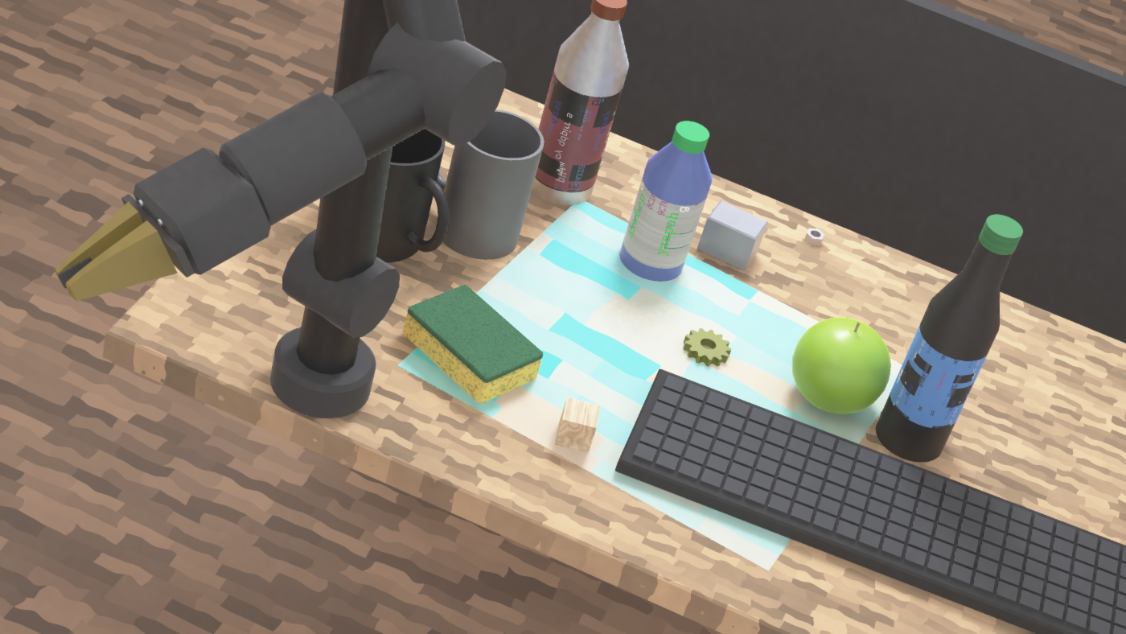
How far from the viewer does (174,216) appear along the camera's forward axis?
123.9cm

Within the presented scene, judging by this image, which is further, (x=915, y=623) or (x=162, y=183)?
(x=915, y=623)

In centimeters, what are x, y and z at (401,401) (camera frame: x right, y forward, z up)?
(-12.9, 165.5, -6.7)

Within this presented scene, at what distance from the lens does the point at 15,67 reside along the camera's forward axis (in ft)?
10.05

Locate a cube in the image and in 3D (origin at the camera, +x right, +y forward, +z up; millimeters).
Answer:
(577, 425), at (12, 1640, -86)

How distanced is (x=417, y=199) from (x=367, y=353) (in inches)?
7.03

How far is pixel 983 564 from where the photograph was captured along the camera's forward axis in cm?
163.5

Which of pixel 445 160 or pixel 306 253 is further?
pixel 445 160

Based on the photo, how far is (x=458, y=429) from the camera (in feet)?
5.39

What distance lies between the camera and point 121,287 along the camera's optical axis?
125.2cm

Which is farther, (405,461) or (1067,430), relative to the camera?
(1067,430)

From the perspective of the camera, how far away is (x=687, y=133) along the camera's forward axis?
1.78 meters

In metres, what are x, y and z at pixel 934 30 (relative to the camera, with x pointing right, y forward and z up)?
(0.373, 2.064, 0.287)

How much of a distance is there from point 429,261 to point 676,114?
1.687ft

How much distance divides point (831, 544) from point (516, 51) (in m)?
0.83

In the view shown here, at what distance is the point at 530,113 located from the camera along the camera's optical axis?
2019mm

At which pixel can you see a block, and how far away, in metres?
[732,236], 1.880 metres

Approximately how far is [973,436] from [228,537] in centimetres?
100.8

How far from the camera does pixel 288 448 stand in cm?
257.6
